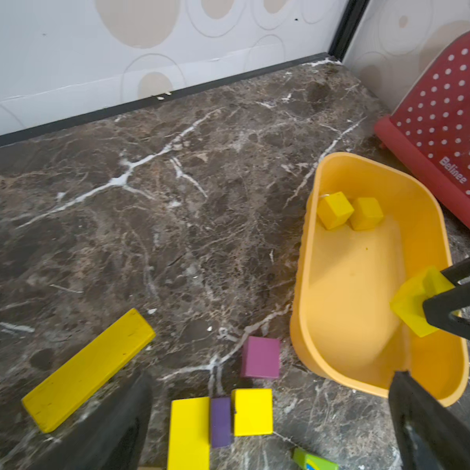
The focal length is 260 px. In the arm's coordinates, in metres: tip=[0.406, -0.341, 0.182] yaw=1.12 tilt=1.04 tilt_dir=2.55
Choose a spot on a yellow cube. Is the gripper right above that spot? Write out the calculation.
Yellow cube: pixel (253, 411)
Where the gripper would land: (228, 399)
Error right in the image ≈ 0.020 m
Error up in the image ≈ -0.008 m
Image right, in the arm's axes = (cos(yaw), sin(yaw)) = (cos(1.12), sin(1.12)) = (0.436, 0.900)
Image up, in the arm's axes = (-sin(yaw), cos(yaw)) = (-0.900, 0.436)
Move = error right * image right + error up * image up = 0.020 * (0.436, 0.900) + (-0.008) * (-0.900, 0.436) = (0.016, 0.015) m
Goal = tip + move = (0.406, -0.341) + (0.016, 0.015) = (0.422, -0.326) m
Distance to move = sqrt(0.016^2 + 0.015^2) = 0.022 m
Lined up (within 0.02 m)? 0.022 >= 0.02, so no
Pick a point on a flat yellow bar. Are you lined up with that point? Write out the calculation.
Flat yellow bar: pixel (87, 368)
Where the gripper would land: (228, 399)
Error right in the image ≈ -0.110 m
Error up in the image ≈ 0.019 m
Image right, in the arm's axes = (cos(yaw), sin(yaw)) = (cos(1.12), sin(1.12)) = (0.436, 0.900)
Image up, in the arm's axes = (-sin(yaw), cos(yaw)) = (-0.900, 0.436)
Move = error right * image right + error up * image up = -0.110 * (0.436, 0.900) + 0.019 * (-0.900, 0.436) = (-0.065, -0.091) m
Goal = tip + move = (0.406, -0.341) + (-0.065, -0.091) = (0.341, -0.432) m
Distance to move = sqrt((-0.065)^2 + (-0.091)^2) = 0.112 m
Lined up (within 0.02 m)? 0.112 >= 0.02, so no
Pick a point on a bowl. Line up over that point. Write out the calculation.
Bowl: pixel (304, 286)
Where the gripper would land: (228, 399)
Error right in the image ≈ 0.055 m
Error up in the image ≈ 0.078 m
Image right, in the arm's axes = (cos(yaw), sin(yaw)) = (cos(1.12), sin(1.12)) = (0.436, 0.900)
Image up, in the arm's axes = (-sin(yaw), cos(yaw)) = (-0.900, 0.436)
Move = error right * image right + error up * image up = 0.055 * (0.436, 0.900) + 0.078 * (-0.900, 0.436) = (-0.046, 0.084) m
Goal = tip + move = (0.406, -0.341) + (-0.046, 0.084) = (0.360, -0.257) m
Distance to move = sqrt((-0.046)^2 + 0.084^2) = 0.096 m
Lined up to begin with (within 0.02 m)? 0.096 >= 0.02, so no
